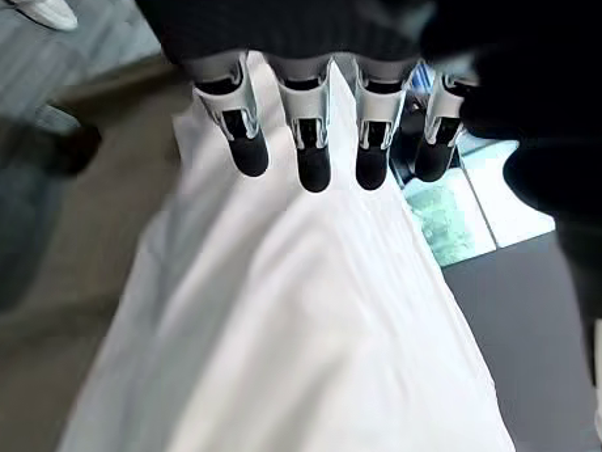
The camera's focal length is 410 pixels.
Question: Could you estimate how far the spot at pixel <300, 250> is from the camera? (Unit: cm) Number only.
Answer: 28.3

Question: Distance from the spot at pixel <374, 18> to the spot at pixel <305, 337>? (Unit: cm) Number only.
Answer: 19.7

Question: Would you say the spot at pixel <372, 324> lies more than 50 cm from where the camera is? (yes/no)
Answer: No

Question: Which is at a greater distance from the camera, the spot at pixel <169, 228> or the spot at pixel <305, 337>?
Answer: spot at pixel <169, 228>

